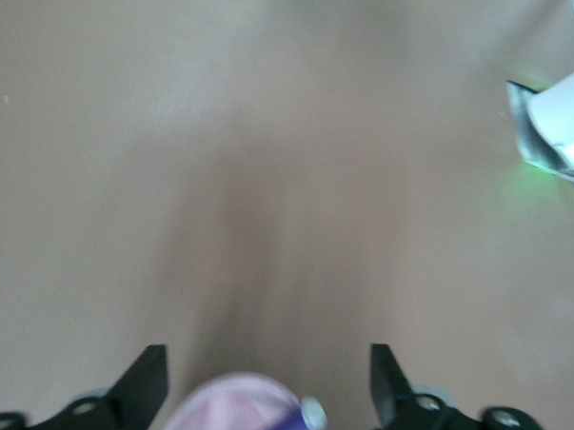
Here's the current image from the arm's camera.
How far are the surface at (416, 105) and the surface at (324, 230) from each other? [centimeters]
approx. 25 centimeters

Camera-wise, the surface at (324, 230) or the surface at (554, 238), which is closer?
the surface at (324, 230)

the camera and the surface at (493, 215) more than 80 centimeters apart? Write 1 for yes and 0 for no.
0

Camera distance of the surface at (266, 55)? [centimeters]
approx. 46 centimeters

